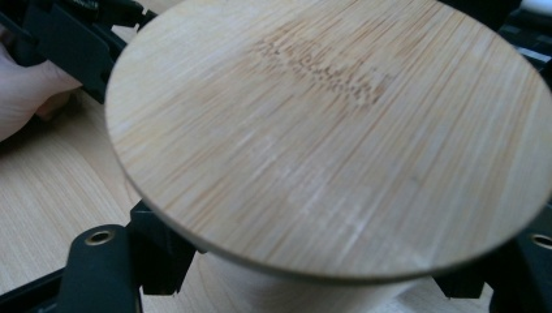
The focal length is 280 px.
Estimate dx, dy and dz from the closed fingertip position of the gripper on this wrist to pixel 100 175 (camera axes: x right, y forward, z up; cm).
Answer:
(-12.3, 7.1, -0.6)

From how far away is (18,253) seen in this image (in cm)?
15.2

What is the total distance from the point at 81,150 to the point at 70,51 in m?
0.07

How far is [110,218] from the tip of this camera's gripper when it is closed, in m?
0.12

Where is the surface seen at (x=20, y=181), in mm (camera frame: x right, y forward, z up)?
(-164, 180, -16)

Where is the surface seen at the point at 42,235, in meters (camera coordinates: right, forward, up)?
(-0.131, 0.158, -0.045)

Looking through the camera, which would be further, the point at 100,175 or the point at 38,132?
the point at 38,132

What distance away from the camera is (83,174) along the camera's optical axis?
0.18 meters

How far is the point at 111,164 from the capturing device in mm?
189

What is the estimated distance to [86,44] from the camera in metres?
0.15

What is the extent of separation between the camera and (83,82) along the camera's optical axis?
0.16 metres

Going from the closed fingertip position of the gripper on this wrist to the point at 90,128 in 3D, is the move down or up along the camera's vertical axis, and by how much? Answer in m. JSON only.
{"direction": "up", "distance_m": 0.027}

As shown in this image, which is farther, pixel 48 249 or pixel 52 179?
pixel 52 179

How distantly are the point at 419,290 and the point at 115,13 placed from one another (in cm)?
22.0

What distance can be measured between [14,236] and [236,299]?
131 millimetres

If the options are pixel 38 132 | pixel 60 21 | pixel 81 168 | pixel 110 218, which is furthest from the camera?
pixel 38 132

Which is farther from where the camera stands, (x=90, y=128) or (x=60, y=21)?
(x=90, y=128)

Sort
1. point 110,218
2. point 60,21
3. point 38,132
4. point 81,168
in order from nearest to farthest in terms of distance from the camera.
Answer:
point 60,21, point 110,218, point 81,168, point 38,132

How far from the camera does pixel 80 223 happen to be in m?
0.16

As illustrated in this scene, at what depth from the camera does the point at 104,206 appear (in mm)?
169

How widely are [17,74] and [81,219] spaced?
91 mm

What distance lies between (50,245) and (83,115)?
10.7 centimetres

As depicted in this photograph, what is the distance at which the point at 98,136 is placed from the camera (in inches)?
8.09

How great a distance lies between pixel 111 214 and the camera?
0.17 meters

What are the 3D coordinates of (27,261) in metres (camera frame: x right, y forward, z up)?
(-0.131, 0.149, -0.056)

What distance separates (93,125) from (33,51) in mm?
61
